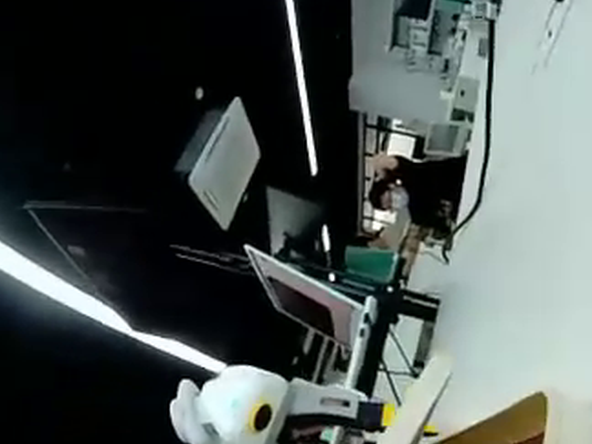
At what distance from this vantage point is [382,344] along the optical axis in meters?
0.661

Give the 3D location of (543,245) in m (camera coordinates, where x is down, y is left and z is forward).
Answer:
(0.008, -0.150, 0.201)

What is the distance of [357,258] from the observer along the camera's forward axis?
6.366 feet

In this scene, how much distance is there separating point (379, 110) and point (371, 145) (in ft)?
2.223

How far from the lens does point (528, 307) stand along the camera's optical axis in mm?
195

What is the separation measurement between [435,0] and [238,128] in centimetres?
224.6

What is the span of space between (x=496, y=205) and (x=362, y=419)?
0.889 ft

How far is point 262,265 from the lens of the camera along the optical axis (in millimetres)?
747

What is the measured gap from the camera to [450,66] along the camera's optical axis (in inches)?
192.27

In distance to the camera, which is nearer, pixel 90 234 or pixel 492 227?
pixel 492 227

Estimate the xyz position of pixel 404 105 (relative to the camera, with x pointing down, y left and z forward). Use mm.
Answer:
(-1893, -1609, 5699)

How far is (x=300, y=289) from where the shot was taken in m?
0.725

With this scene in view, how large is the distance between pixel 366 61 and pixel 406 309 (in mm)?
5539

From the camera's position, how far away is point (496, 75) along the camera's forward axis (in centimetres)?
62.8

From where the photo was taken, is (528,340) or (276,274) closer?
(528,340)

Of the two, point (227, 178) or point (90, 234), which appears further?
point (227, 178)

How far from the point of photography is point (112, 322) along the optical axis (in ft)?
8.292

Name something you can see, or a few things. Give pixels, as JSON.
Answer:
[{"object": "thin cream lid", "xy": [402, 437]}]
